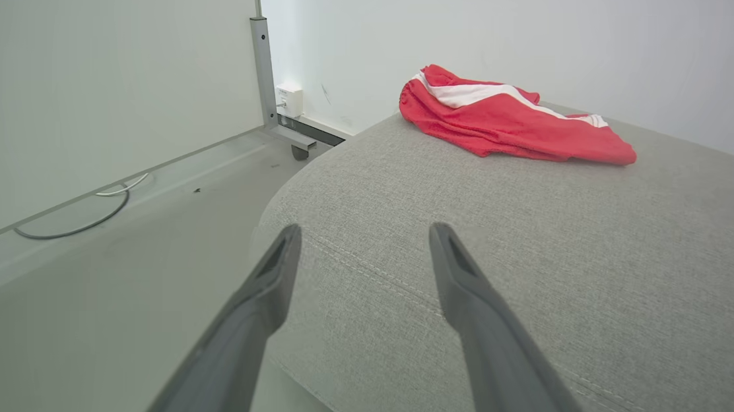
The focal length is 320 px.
Could you estimate how far pixel 517,378 is from the camera in mm?
60 mm
how far apart pixel 690,354 and pixel 517,378
Measure in mm.
225 mm
What is the distance between the camera and pixel 25,184 in mm?
572 mm
Camera-wise, pixel 160,330 or pixel 327,219, which is closer?
pixel 327,219
Determine whether pixel 197,159 or pixel 690,354 is closer to the camera.
pixel 690,354
How far is pixel 358,227 to pixel 25,184 in mm?
714 mm
